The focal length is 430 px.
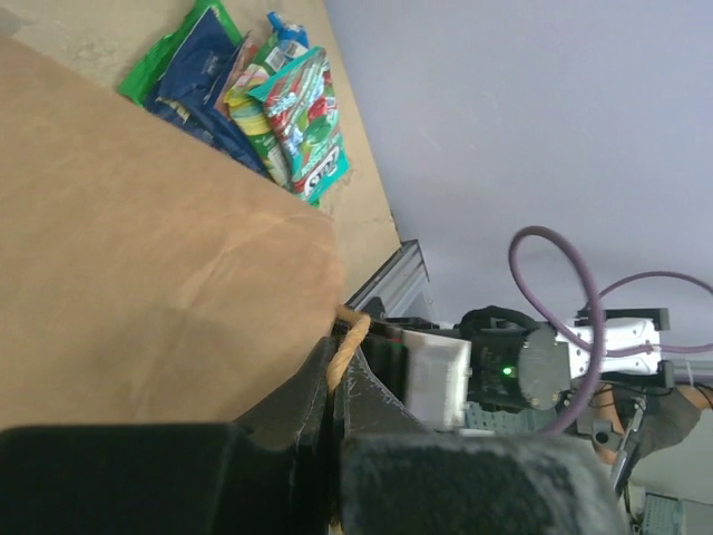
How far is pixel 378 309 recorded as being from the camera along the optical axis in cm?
76.7

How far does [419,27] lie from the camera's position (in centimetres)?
70.9

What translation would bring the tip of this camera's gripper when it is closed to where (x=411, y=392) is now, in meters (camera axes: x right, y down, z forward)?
(0.036, 0.044, 0.096)

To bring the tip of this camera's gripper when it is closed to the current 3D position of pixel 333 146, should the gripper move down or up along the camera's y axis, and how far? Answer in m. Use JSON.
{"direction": "up", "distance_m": 0.187}

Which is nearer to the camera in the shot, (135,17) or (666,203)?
(135,17)

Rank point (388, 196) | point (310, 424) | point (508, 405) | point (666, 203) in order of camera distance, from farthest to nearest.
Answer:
point (388, 196) → point (666, 203) → point (508, 405) → point (310, 424)

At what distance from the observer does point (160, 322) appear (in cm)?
13.6

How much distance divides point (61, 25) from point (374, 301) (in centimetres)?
55.0

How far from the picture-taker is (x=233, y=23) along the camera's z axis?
1.727 feet

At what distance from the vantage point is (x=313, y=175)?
1.748 ft

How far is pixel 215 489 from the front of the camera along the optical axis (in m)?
0.03

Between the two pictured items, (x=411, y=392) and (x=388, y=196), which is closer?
(x=411, y=392)

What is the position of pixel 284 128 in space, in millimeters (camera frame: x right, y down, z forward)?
(-84, -154, 468)

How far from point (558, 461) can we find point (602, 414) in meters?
1.03

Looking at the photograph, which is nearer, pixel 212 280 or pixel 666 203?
pixel 212 280

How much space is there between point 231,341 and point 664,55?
693 mm

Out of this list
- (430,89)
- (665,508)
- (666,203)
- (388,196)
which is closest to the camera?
(666,203)

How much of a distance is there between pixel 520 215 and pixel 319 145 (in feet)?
1.40

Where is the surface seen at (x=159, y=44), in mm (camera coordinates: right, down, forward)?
(-212, -238, 450)

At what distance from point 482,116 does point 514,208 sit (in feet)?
0.57

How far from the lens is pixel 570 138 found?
680mm

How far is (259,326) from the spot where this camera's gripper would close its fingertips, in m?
0.03

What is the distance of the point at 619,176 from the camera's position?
67.0cm

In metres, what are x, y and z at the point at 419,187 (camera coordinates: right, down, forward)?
(0.112, -0.163, 0.849)

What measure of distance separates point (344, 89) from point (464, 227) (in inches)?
13.33

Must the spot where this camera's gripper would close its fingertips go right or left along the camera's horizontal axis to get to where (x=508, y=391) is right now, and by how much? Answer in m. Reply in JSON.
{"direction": "right", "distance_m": 0.108}

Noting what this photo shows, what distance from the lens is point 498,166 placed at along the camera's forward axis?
2.484 ft
